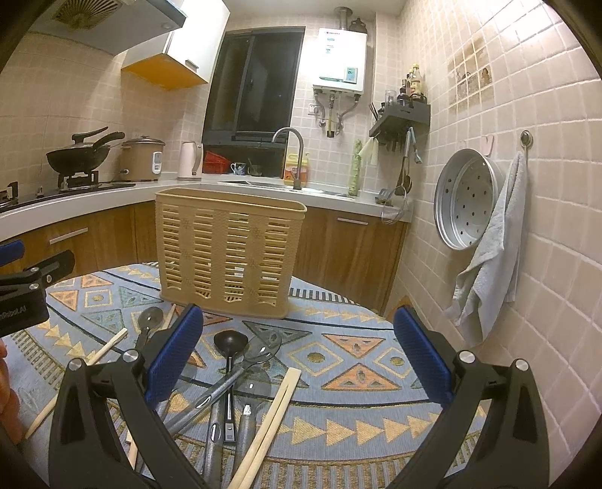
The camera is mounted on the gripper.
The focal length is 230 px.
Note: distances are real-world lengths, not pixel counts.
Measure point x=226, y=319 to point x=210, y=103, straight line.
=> 1903 millimeters
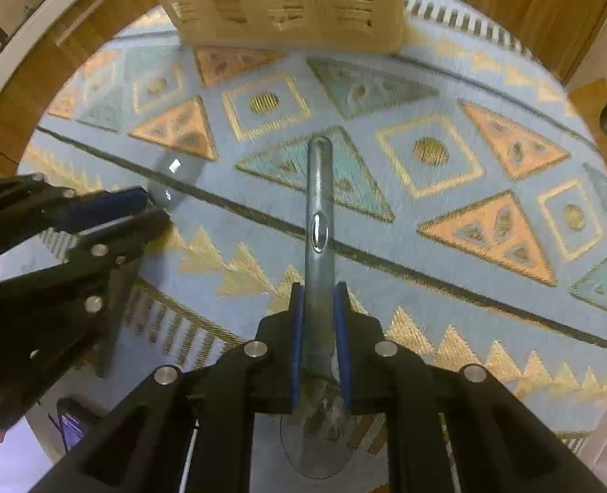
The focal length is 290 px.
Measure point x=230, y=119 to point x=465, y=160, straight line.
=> 149 millimeters
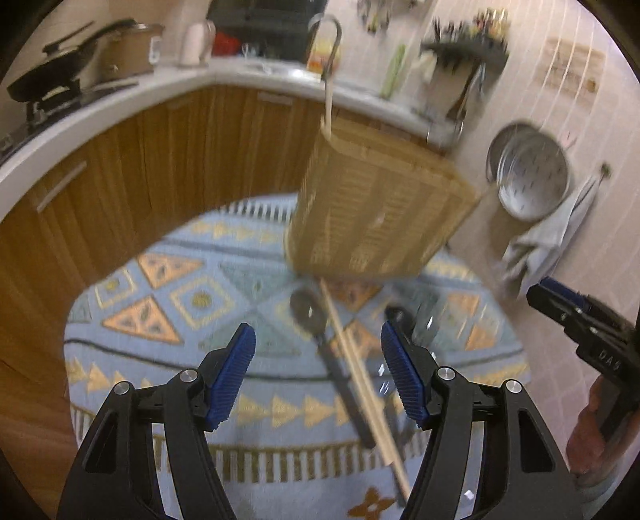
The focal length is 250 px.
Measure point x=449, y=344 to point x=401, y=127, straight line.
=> 904 millimeters
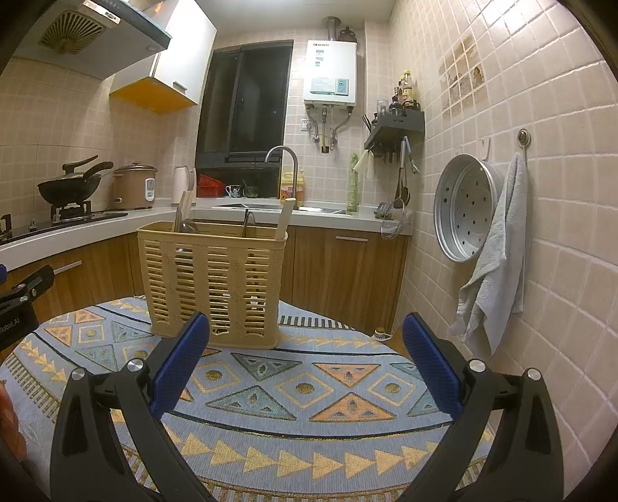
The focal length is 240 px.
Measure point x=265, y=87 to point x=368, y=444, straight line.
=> 1989 millimeters
